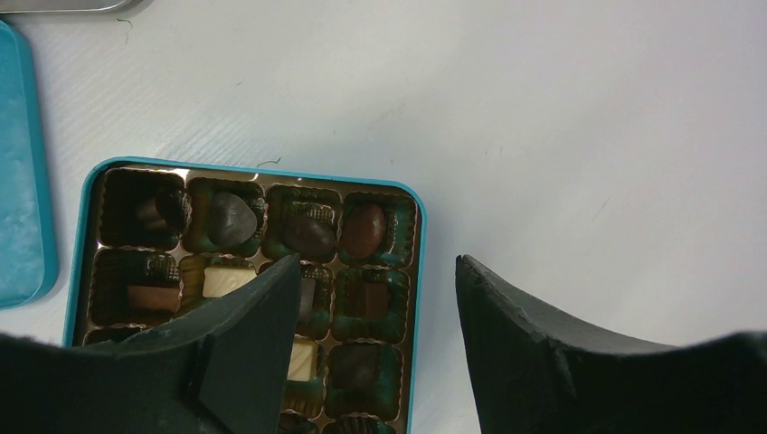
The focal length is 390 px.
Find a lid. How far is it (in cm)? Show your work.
Location: (27, 246)
Edge pixels: (28, 49), (28, 301)
Apparent size = 301 − 49 = 252 px
True size ≈ 16.4 cm
Depth = focal length × true size / apparent size = 390 × 16.4 / 252 = 25.4 cm
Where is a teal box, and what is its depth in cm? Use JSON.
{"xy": [145, 248], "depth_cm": 21.1}
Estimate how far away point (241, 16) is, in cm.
26.9
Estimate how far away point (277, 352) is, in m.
0.114
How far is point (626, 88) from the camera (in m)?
0.292
